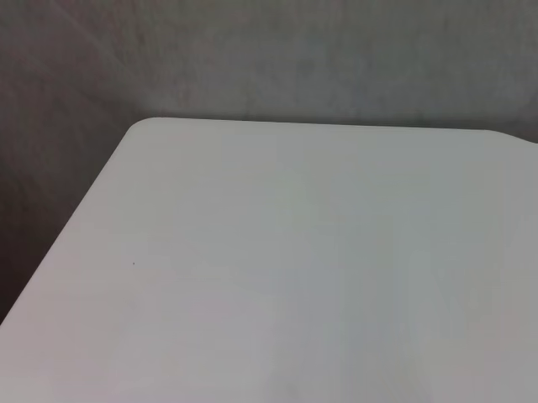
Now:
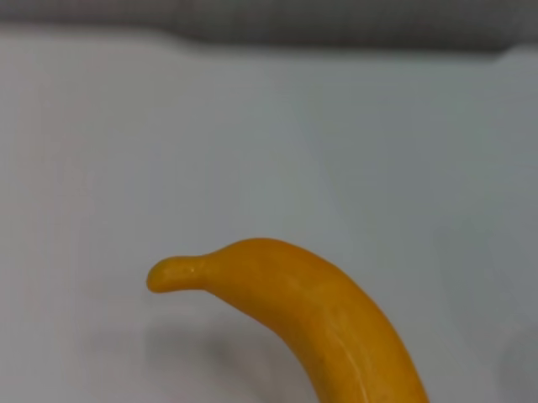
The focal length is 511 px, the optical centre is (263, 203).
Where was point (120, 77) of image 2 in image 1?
[480, 166]
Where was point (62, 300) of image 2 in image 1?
[484, 370]
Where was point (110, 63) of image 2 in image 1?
[468, 152]
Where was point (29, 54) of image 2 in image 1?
[398, 142]
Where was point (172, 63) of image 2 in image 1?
[525, 153]
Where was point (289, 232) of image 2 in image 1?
out of view
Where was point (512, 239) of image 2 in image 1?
out of view
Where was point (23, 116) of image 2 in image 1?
[408, 199]
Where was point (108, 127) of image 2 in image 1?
[481, 213]
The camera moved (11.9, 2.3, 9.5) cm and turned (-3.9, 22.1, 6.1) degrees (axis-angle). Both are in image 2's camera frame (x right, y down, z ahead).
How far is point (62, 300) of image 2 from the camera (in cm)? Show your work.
Match in image 1: (484, 370)
Lens distortion: small
With the camera's turn undone = (484, 370) rotated by (3.9, -22.1, -6.1) degrees = (286, 308)
Disparity in x = 286 − 62 = 224 px
Pixels from centre = 286 − 263 = 23 px
Depth = (focal length × move right − pixels from centre × move ahead) ÷ disparity = (511 × 11.9 − 23 × 9.5) ÷ 224 = (6080.9 − 218.5) ÷ 224 = 5862.4 ÷ 224 = 26.2 cm
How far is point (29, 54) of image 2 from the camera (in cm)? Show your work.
Match in image 1: (398, 142)
Lens distortion: small
With the camera's turn undone = (398, 142) rotated by (3.9, -22.1, -6.1) degrees = (189, 104)
Disparity in x = 189 − 29 = 160 px
Pixels from centre = 189 − 263 = -74 px
Depth = (focal length × move right − pixels from centre × move ahead) ÷ disparity = (511 × 11.9 − (-74) × 9.5) ÷ 160 = (6080.9 − (-703)) ÷ 160 = 6783.9 ÷ 160 = 42.4 cm
